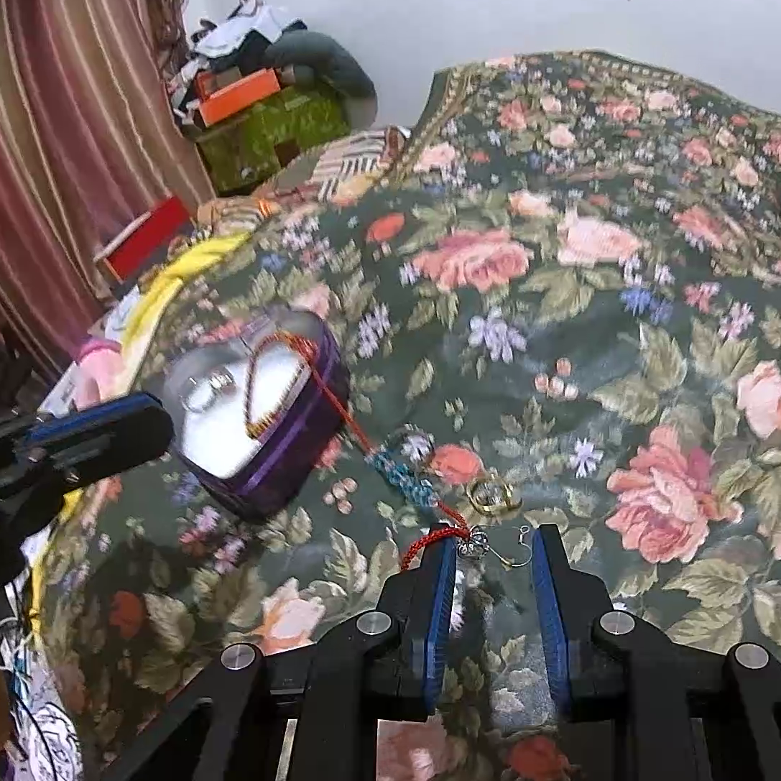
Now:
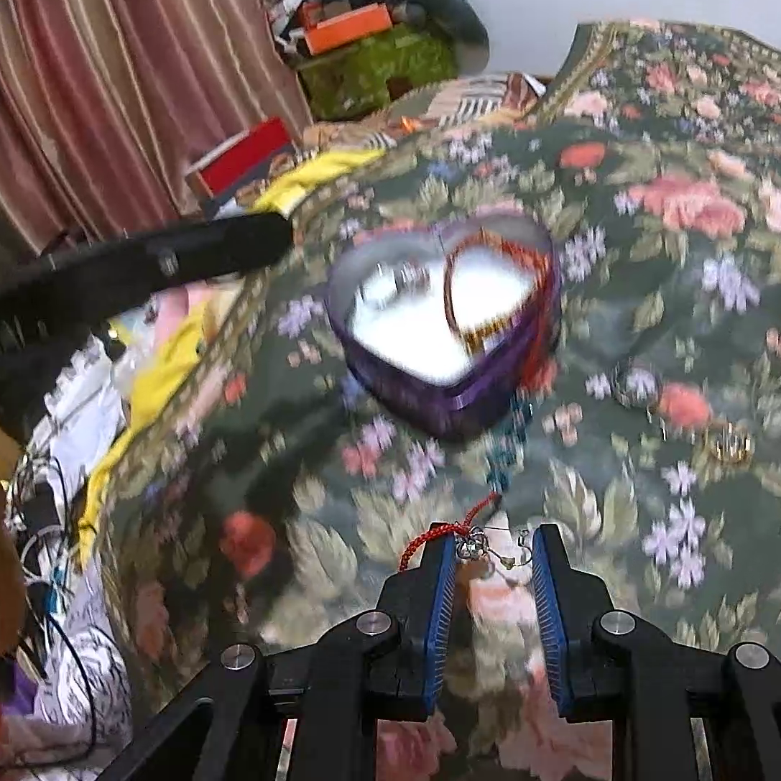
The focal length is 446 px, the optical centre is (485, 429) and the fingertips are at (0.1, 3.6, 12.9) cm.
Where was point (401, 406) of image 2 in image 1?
[217, 495]
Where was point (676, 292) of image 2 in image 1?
[447, 353]
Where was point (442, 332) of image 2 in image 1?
[239, 429]
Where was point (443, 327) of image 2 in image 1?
[242, 422]
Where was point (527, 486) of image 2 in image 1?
[311, 552]
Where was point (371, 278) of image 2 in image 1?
[190, 390]
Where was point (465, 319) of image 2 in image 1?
[255, 414]
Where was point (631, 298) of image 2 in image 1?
[408, 367]
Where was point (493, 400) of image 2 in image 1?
[278, 483]
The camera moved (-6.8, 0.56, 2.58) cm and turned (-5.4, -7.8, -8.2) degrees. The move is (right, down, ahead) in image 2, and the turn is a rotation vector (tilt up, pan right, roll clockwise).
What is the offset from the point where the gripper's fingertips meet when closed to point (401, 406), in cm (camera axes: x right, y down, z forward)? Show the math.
In image 1: (217, 495)
Lens distortion: too large to triangulate
Estimated depth ≈ 16.7 cm
Right of the camera = (x - centre x) * depth / focal length = (401 - 485) * 16.7 / 446 = -3.1 cm
Down from the camera = (y - centre y) * depth / focal length = (406 - 429) * 16.7 / 446 = -0.9 cm
From the fingertips = (right, down, depth) - fingertips = (-3.1, -0.9, 16.7) - (0.1, 3.6, 12.9) = (-3.2, -4.5, 3.8) cm
Between the fingers? no
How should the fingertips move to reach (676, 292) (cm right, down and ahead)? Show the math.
In image 1: (447, 353)
Lens distortion: too large to triangulate
Estimated depth ≈ 17.5 cm
Right of the camera ≈ 8.3 cm
Down from the camera ≈ -6.0 cm
From the fingertips = (right, down, depth) - fingertips = (8.3, -6.0, 17.5) - (0.1, 3.6, 12.9) = (8.2, -9.6, 4.6) cm
Between the fingers? no
